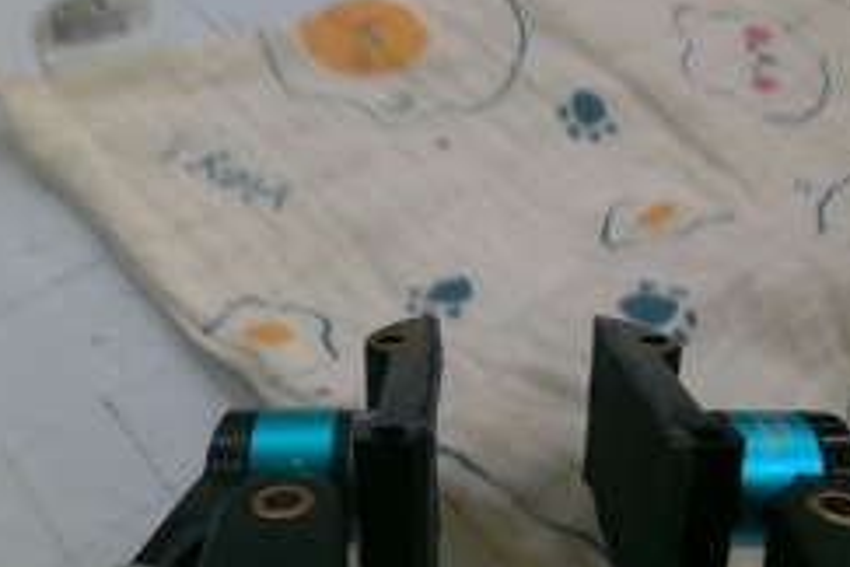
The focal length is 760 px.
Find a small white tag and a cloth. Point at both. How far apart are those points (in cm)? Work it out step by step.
Small white tag: at (92, 22), depth ≈ 20.7 cm
Cloth: at (666, 127), depth ≈ 21.4 cm
Difference across the image ≈ 16.2 cm
Depth difference = 21.4 - 20.7 = 0.7 cm
Total distance = √(difference across the image² + depth difference²) = √(16.2² + 0.7²) = 16.2 cm
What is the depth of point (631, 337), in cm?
10.3
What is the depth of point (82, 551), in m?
0.131
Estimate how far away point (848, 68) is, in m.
0.242
